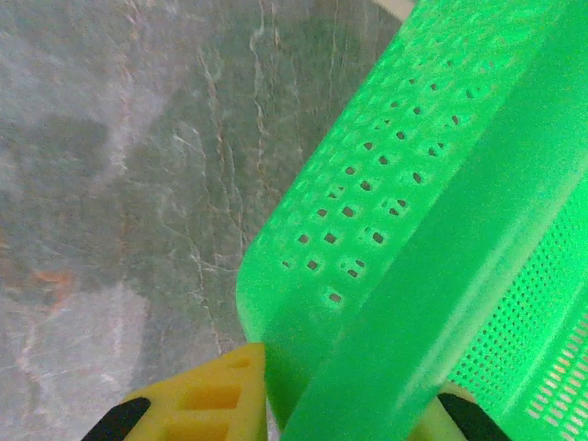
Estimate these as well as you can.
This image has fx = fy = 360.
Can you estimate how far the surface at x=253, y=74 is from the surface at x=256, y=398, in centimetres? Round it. 14 centimetres.
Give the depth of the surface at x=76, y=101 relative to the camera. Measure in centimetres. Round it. 13 centimetres.
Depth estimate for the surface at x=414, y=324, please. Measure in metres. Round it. 0.05 metres.
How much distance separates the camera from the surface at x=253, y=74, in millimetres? 164 millimetres.
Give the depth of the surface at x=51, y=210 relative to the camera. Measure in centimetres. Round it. 13 centimetres.
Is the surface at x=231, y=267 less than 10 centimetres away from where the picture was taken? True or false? False.
